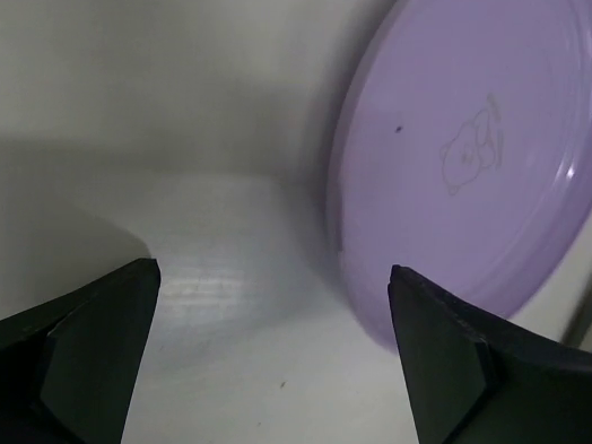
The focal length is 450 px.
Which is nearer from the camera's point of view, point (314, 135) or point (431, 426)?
point (431, 426)

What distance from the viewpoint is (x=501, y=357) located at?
2.89 inches

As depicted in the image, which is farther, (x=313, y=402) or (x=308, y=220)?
(x=313, y=402)

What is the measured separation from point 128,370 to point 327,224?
0.094 meters

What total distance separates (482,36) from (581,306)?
0.946 ft

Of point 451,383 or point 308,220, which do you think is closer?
point 451,383

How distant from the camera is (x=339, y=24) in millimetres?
153

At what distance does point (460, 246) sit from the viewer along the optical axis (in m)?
0.241

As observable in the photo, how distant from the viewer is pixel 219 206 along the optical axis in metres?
0.153

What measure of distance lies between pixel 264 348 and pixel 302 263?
0.041 m

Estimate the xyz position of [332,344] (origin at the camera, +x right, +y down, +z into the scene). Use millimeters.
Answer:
(18, 59, 215)

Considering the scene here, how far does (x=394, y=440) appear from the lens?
0.934 ft

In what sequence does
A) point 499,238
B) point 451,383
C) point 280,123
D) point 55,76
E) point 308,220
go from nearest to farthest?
1. point 451,383
2. point 55,76
3. point 280,123
4. point 308,220
5. point 499,238

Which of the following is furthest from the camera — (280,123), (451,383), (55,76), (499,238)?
(499,238)

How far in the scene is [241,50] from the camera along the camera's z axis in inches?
5.42

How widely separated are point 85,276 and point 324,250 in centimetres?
9.4

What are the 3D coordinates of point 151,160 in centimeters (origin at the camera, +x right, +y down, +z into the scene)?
(-4.4, -1.9, 13.5)

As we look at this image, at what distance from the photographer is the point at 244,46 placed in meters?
0.138

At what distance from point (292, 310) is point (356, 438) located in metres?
0.118

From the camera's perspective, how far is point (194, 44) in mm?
130

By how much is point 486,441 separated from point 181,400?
13.1cm

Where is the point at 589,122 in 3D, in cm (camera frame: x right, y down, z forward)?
(16.4, -5.6, 24.8)

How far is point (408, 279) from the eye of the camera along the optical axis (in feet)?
0.410
